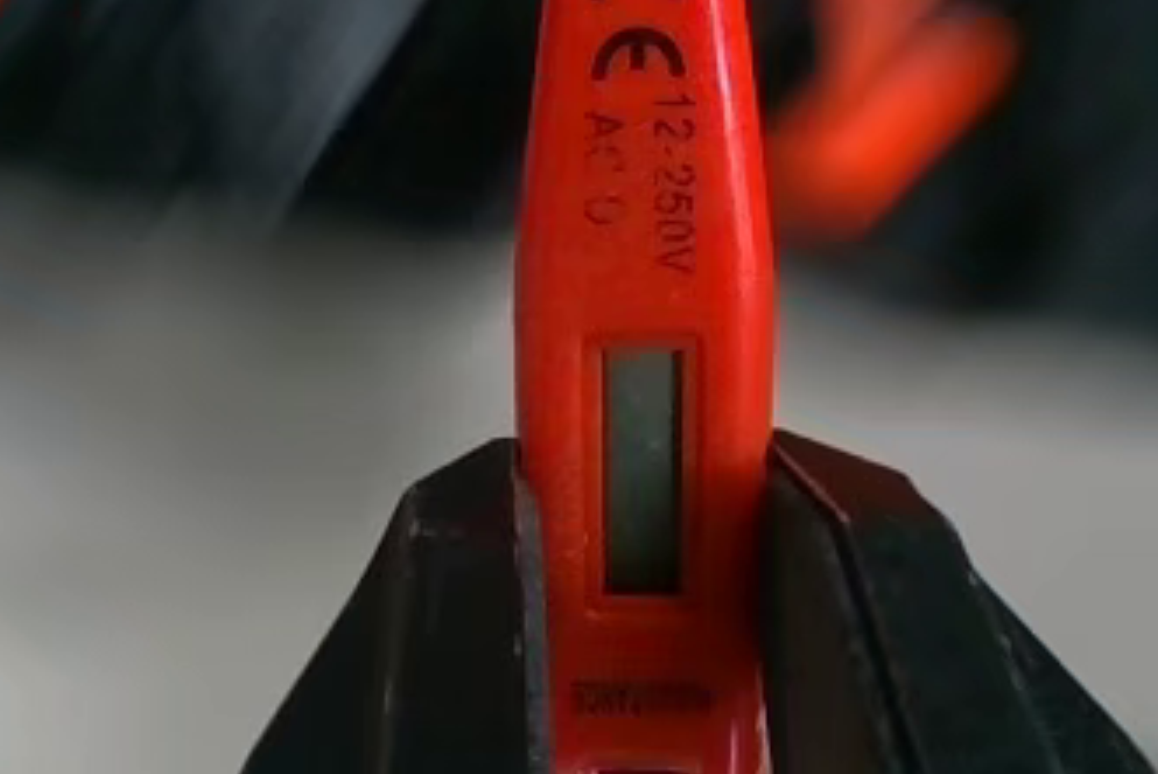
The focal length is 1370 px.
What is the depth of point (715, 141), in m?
0.09
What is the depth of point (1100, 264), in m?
0.15
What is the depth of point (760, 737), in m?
0.10
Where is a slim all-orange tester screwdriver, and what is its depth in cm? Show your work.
Pixel: (641, 295)
Edges: (519, 306), (771, 306)
Size in pixels = 771 - 519 = 252 px
Physical size: about 1.6 cm
Distance from the camera = focal length * physical size / size in pixels = 1370 * 1.6 / 252 = 8.7 cm
